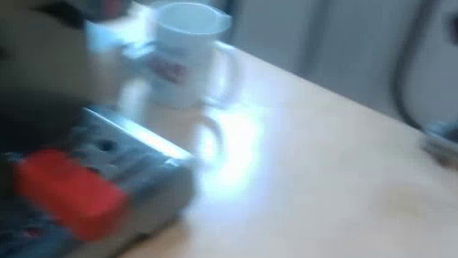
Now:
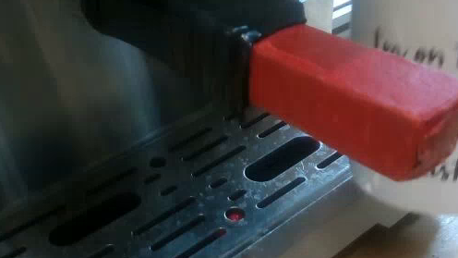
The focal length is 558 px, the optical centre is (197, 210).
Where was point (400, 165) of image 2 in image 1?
[83, 236]
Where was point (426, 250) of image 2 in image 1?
[175, 250]
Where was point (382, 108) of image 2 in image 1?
[73, 209]
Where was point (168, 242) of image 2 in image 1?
out of view
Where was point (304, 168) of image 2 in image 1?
hidden
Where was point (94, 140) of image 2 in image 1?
out of view
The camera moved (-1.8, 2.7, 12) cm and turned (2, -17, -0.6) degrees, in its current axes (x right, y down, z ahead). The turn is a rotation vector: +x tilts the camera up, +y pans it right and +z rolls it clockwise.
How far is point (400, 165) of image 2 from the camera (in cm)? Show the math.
In image 1: (83, 236)
Lens distortion: small
With the camera's turn undone = (83, 236) rotated by (-2, 17, 0.6) degrees = (250, 255)
Parallax in x = 250 - 400 = -150 px
Pixels from centre = 250 - 197 = 53 px
Depth = (focal length · move right - pixels from centre · move ahead) / parallax = (558 · (-1.8) - 53 · 12) / (-150) = (-1004.4 - 636) / (-150) = -1640.4 / (-150) = 10.9 cm
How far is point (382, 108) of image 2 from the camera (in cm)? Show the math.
In image 1: (73, 209)
Lens distortion: small
With the camera's turn undone = (73, 209) rotated by (-2, 17, 0.6) degrees = (241, 228)
Parallax in x = 241 - 382 = -141 px
Pixels from centre = 241 - 197 = 44 px
Depth = (focal length · move right - pixels from centre · move ahead) / parallax = (558 · (-1.8) - 44 · 12) / (-141) = (-1004.4 - 528) / (-141) = -1532.4 / (-141) = 10.9 cm
